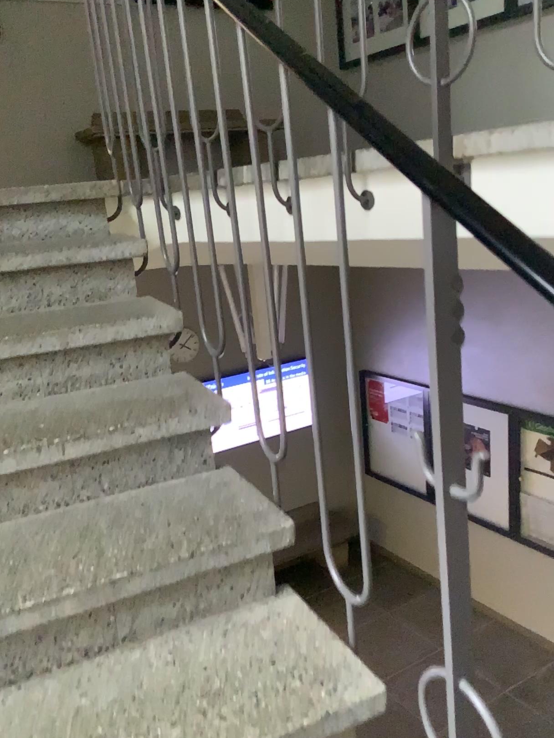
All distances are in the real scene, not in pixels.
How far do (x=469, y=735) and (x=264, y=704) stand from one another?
308mm

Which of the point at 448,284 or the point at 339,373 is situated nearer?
the point at 448,284

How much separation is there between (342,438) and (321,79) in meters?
0.54

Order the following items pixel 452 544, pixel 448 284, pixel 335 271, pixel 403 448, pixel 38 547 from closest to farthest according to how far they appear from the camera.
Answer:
1. pixel 448 284
2. pixel 452 544
3. pixel 403 448
4. pixel 335 271
5. pixel 38 547

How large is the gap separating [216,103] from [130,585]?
92 cm

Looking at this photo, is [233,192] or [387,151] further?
[233,192]

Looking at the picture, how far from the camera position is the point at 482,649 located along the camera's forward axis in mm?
933

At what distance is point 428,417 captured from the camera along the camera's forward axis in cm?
92

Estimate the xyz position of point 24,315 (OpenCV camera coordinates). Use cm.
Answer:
(-64, -14, 184)

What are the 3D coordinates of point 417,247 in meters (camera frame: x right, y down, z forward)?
(0.33, -0.29, 1.71)

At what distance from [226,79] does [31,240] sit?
86cm

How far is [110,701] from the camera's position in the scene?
1.14m

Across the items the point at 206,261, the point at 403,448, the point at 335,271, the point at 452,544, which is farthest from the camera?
the point at 206,261

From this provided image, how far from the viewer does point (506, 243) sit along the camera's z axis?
1.48 meters

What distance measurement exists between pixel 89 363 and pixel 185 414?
343mm

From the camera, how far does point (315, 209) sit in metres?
1.65

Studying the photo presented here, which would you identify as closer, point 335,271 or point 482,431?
point 482,431

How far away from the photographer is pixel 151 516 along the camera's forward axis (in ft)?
4.61

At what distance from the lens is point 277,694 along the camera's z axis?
112 cm

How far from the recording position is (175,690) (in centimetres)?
115

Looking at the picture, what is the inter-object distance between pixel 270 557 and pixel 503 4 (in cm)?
112

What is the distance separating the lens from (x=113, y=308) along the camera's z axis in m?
1.92

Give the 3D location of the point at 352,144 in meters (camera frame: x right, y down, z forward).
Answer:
(0.12, -0.34, 1.11)
